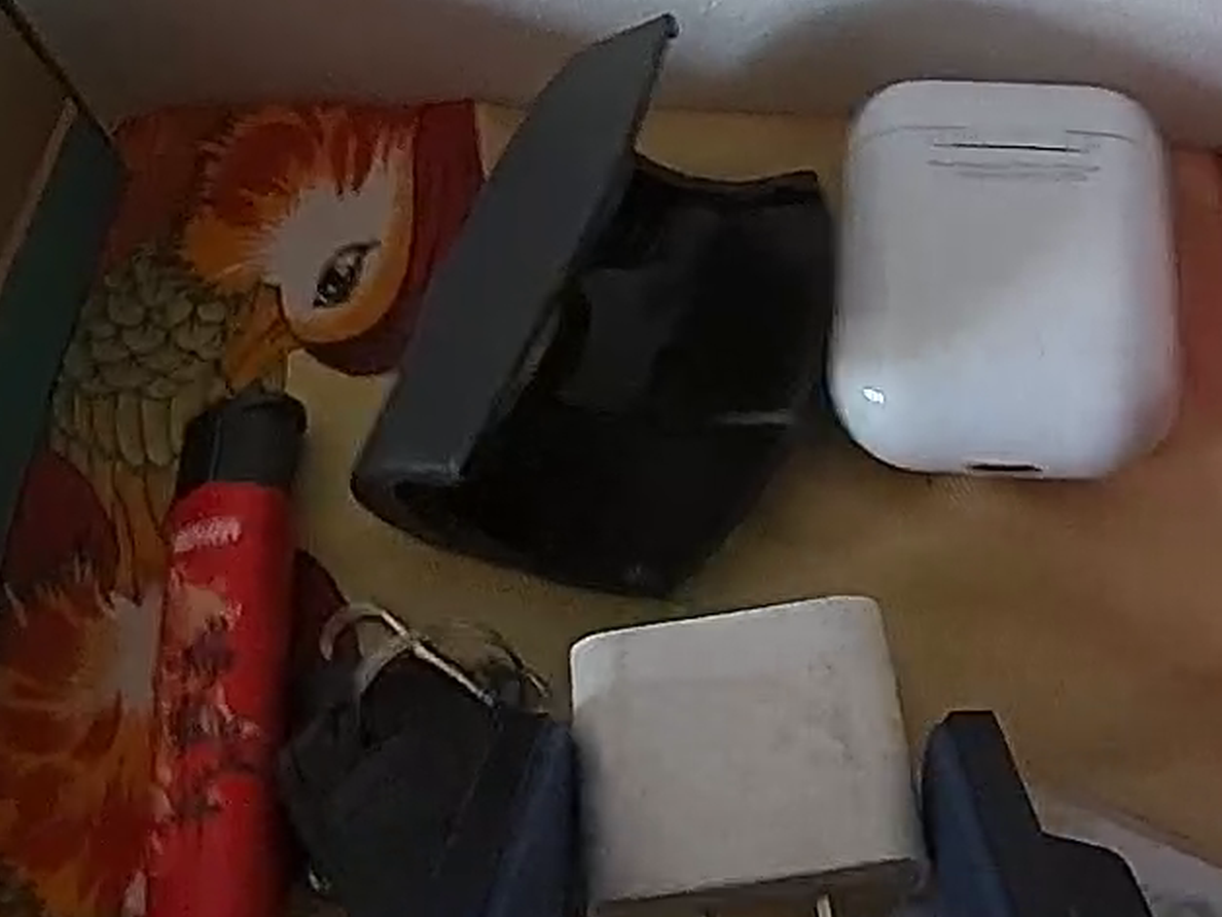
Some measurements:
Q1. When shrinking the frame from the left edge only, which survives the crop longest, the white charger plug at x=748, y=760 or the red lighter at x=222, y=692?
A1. The white charger plug.

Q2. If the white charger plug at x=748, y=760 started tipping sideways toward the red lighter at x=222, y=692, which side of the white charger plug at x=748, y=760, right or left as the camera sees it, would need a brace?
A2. Left.

